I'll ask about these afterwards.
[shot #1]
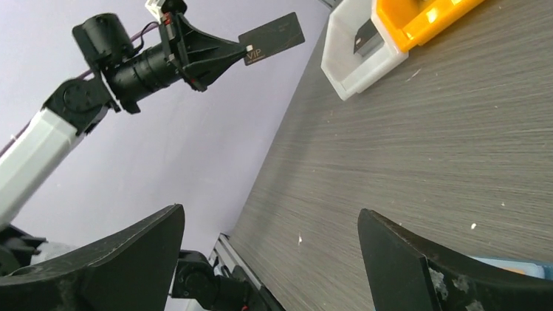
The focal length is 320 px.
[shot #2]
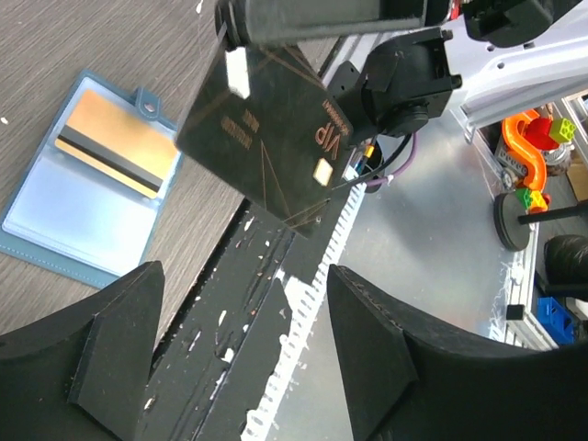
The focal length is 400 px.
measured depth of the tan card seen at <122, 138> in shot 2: 0.319 metres
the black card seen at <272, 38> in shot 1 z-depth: 0.423 metres
